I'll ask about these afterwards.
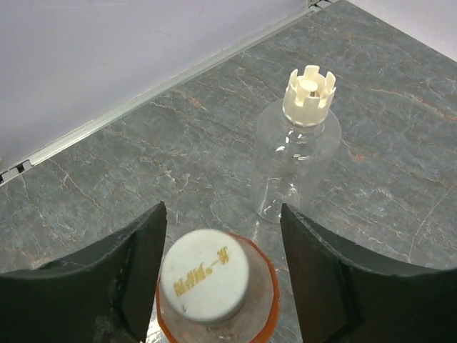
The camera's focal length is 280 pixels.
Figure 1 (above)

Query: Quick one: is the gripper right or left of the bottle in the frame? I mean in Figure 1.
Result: Left
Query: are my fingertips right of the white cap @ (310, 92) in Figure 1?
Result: No
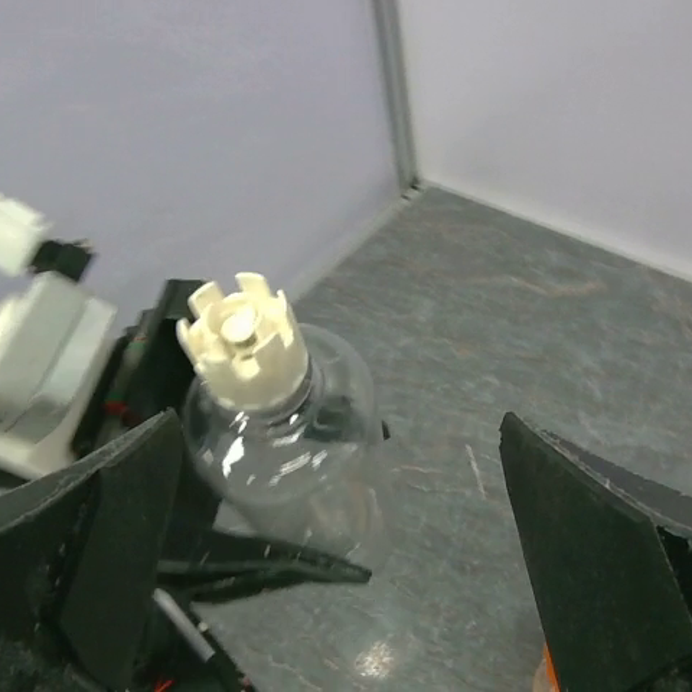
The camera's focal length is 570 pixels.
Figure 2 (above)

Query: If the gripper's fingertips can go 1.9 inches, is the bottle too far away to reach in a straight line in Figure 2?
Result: No
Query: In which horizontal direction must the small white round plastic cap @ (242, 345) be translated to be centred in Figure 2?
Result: Right
